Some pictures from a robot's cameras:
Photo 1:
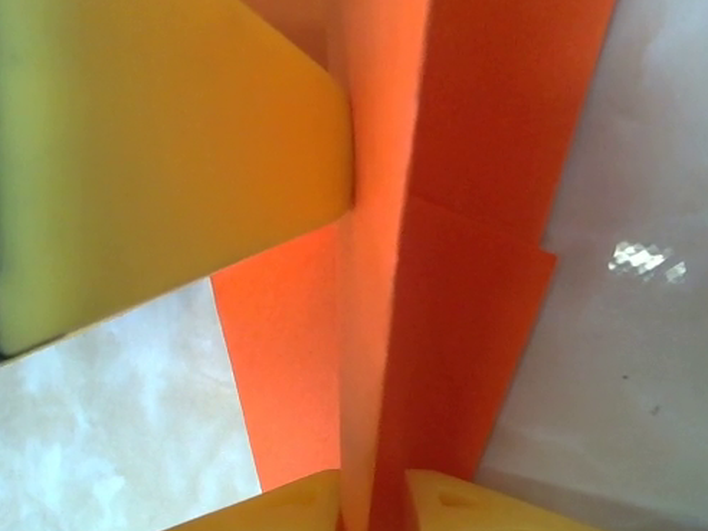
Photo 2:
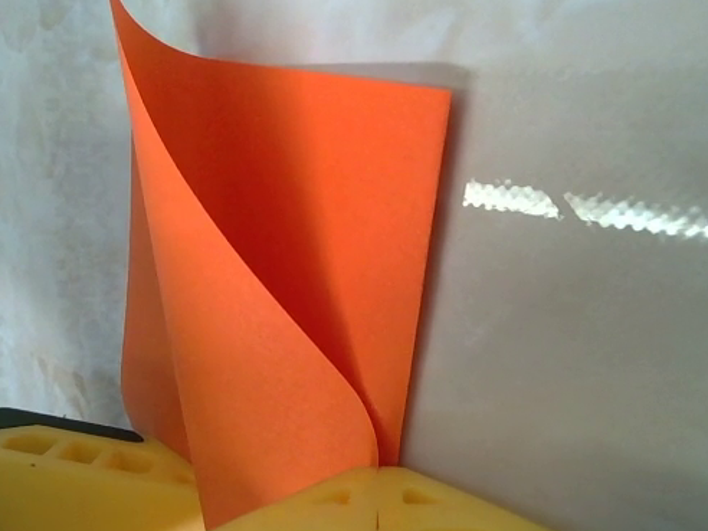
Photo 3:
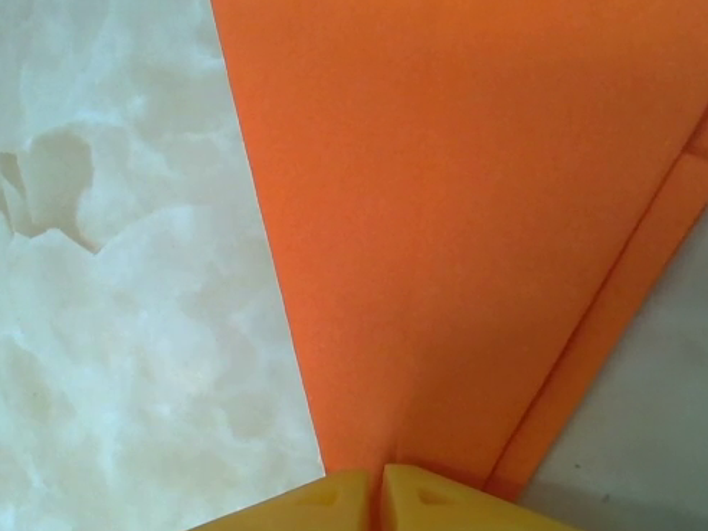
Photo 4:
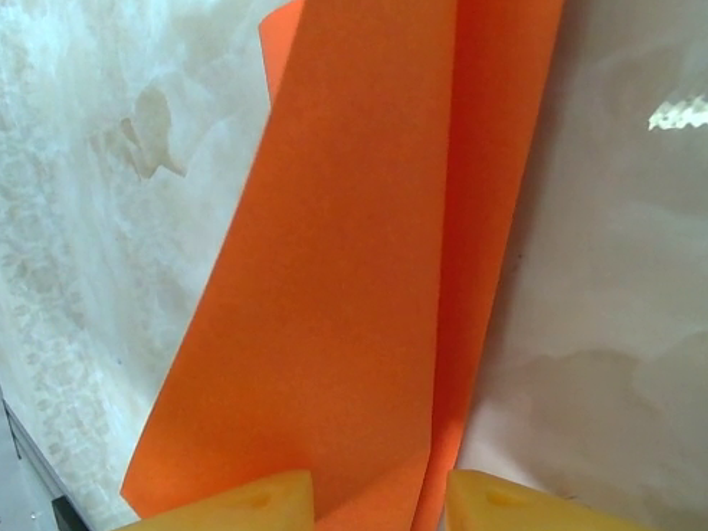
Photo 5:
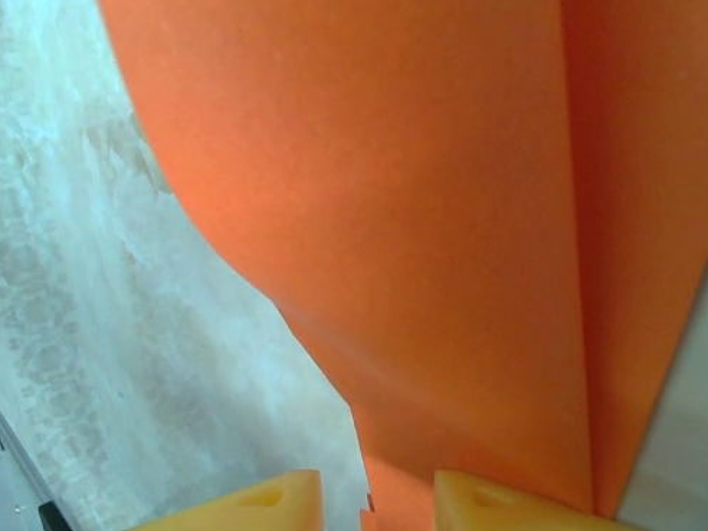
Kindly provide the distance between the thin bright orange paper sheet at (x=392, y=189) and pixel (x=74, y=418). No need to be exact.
281 mm
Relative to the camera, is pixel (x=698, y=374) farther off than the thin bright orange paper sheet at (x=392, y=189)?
No
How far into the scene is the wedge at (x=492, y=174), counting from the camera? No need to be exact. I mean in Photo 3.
78 mm
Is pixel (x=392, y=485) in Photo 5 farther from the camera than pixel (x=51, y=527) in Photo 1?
No
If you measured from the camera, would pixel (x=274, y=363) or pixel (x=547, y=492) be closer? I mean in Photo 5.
Pixel (x=547, y=492)
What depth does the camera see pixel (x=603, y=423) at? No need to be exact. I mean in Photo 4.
82 mm
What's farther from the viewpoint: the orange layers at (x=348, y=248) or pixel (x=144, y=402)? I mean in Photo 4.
Pixel (x=144, y=402)
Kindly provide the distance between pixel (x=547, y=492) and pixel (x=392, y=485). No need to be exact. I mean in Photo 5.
31 mm
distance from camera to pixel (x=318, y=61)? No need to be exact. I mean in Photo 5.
79 mm
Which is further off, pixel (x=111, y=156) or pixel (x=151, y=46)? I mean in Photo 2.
Pixel (x=111, y=156)
